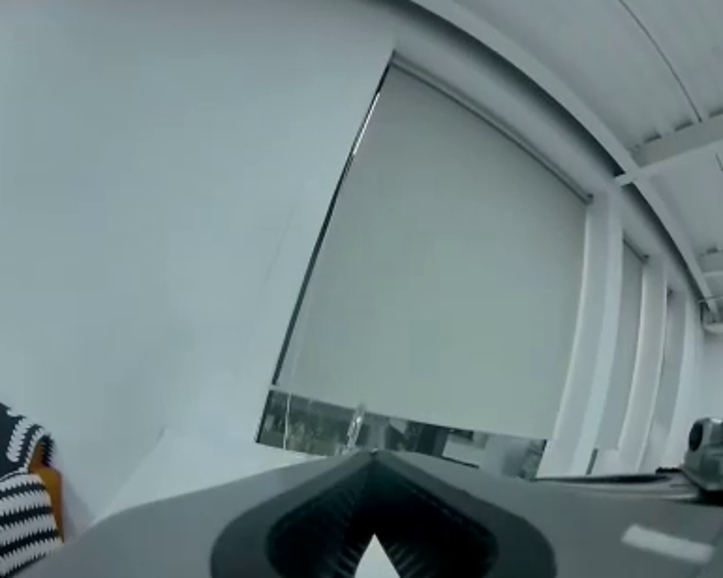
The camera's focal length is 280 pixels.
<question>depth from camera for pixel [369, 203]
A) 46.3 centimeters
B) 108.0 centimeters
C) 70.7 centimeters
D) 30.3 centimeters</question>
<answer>B)</answer>
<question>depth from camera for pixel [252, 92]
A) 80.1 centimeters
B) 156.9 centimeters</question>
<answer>A)</answer>
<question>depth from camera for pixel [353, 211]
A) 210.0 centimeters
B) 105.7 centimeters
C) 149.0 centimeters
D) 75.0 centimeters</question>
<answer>B)</answer>
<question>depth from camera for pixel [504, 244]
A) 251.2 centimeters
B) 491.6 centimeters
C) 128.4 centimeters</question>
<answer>C)</answer>
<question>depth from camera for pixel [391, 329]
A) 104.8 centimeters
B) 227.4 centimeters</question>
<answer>A)</answer>
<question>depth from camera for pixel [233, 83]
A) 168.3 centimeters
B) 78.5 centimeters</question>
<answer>B)</answer>
